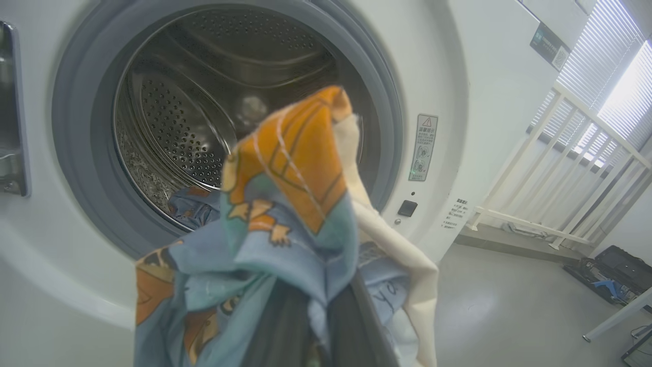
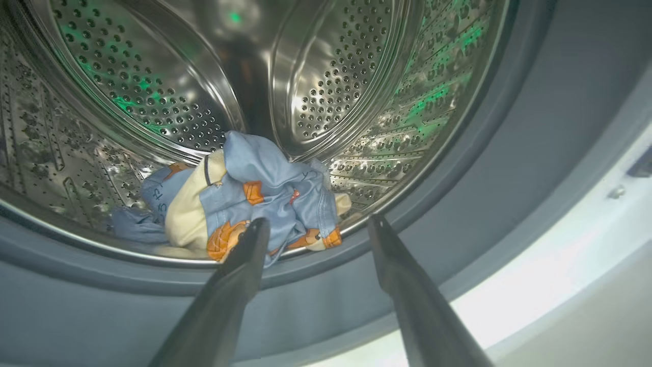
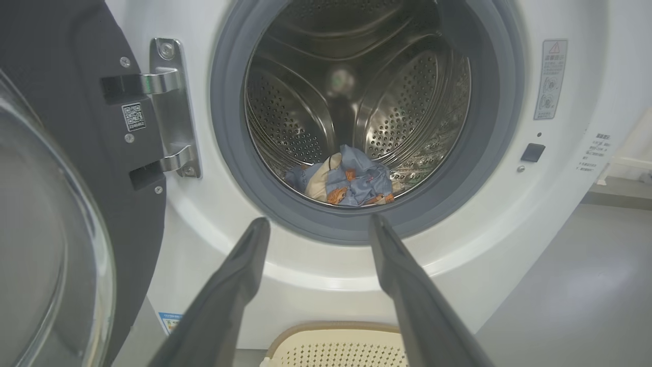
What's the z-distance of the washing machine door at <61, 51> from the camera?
13.3 cm

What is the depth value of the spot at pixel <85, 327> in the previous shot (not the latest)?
12.9 cm

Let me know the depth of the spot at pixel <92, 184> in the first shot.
21.0 cm

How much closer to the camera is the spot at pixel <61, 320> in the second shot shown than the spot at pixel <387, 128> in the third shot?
46.5 cm

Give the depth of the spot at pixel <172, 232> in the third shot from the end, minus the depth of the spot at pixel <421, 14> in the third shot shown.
-13.8 cm

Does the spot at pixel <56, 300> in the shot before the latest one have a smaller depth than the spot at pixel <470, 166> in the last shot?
yes

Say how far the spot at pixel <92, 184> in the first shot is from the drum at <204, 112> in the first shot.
32.1 cm

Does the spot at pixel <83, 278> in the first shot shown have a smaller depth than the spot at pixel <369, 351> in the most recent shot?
yes

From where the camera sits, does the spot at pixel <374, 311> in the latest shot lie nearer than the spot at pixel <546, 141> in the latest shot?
no

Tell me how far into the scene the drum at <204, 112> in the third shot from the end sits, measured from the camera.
49.8 cm

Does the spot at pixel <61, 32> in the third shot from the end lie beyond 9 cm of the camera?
yes

